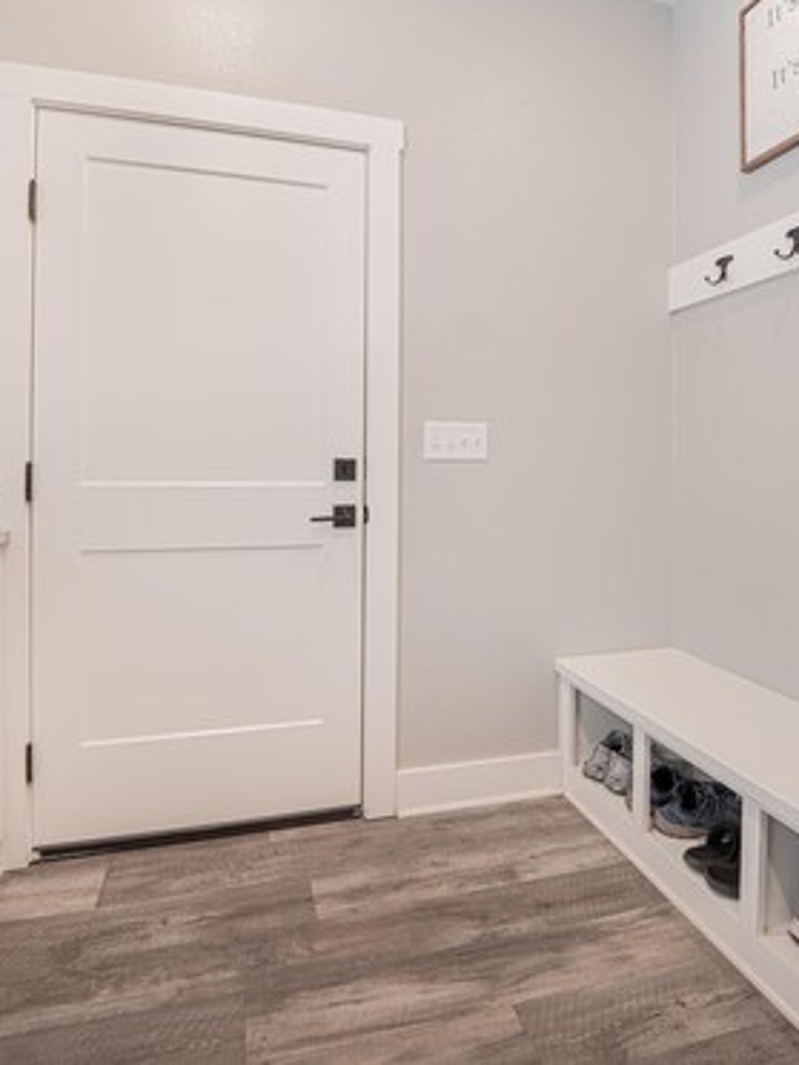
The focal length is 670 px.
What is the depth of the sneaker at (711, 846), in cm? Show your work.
Edge pixels: (683, 857), (741, 838)
Actual size across the view ≈ 15.1 cm
Size in pixels = √((741 - 683)² + (857 - 838)²) = 61 px
Depth = focal length × actual size / size in pixels = 670 × 15.1 / 61 = 165.9 cm
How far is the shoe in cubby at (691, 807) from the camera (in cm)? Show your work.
Edge pixels: (652, 826), (737, 796)
Actual size across the view ≈ 24.1 cm
Size in pixels = √((737 - 652)² + (826 - 796)²) = 90 px
Depth = focal length × actual size / size in pixels = 670 × 24.1 / 90 = 179.4 cm
